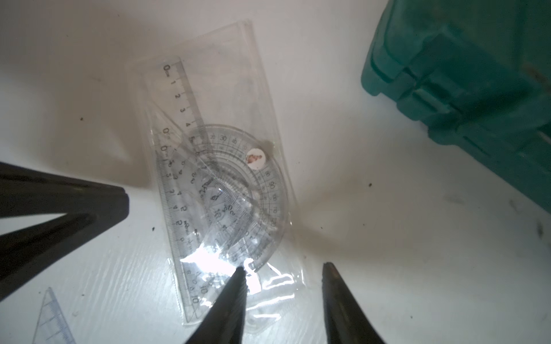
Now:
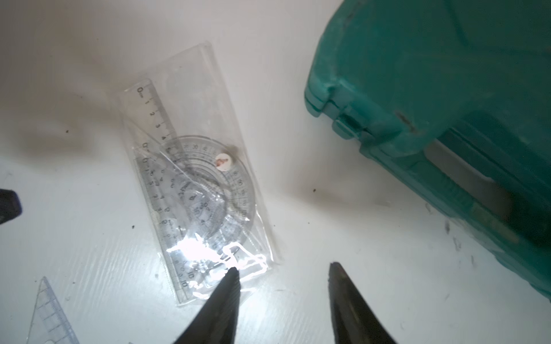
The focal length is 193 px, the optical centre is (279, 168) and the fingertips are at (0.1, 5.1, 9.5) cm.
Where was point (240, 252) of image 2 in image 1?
[265, 269]
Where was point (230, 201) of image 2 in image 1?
[258, 206]
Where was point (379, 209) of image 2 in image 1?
[450, 209]
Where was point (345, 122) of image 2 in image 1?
[430, 92]
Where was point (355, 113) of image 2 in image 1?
[444, 78]
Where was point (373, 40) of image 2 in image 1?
out of view
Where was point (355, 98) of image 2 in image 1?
[458, 53]
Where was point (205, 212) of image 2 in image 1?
[227, 216]
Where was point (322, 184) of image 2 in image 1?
[376, 181]
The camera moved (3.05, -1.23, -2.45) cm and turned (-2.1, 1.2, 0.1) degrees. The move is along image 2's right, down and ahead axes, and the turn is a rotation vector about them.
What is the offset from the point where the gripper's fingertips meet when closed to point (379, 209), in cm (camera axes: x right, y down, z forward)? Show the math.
Same point in image 1: (450, 209)
Lens distortion: small
Corrected for the turn = (450, 209) rotated by (2.1, -1.2, -0.1) degrees = (442, 201)
Parallax in x = 442 - 379 = 63 px
Pixels from centre = 442 - 279 = 163 px
Depth = (focal length * move right - pixels from centre * move ahead) / parallax = (193 * 3.05 - 163 * (-2.45)) / 63 = (588.65 - (-399.35)) / 63 = 988 / 63 = 15.7 cm
Right of the camera ≈ 8.1 cm
Down from the camera ≈ 3.1 cm
From the fingertips = (right, down, depth) - fingertips = (8.1, 3.1, 15.7) - (0.1, 5.1, 9.5) = (8.0, -2.0, 6.2) cm
If I closed now, would that point be between the fingertips? no
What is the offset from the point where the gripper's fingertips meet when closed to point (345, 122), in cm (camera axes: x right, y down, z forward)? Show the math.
Same point in image 1: (430, 92)
Lens distortion: small
Corrected for the turn = (430, 92) rotated by (2.1, -1.2, -0.1) degrees = (426, 85)
Parallax in x = 426 - 345 = 81 px
Pixels from centre = 426 - 279 = 147 px
Depth = (focal length * move right - pixels from centre * move ahead) / parallax = (193 * 3.05 - 147 * (-2.45)) / 81 = (588.65 - (-360.15)) / 81 = 948.8 / 81 = 11.7 cm
Right of the camera ≈ 3.9 cm
Down from the camera ≈ -2.6 cm
From the fingertips = (right, down, depth) - fingertips = (3.9, -2.6, 11.7) - (0.1, 5.1, 9.5) = (3.8, -7.7, 2.2) cm
If I closed now, would that point be between the fingertips? no
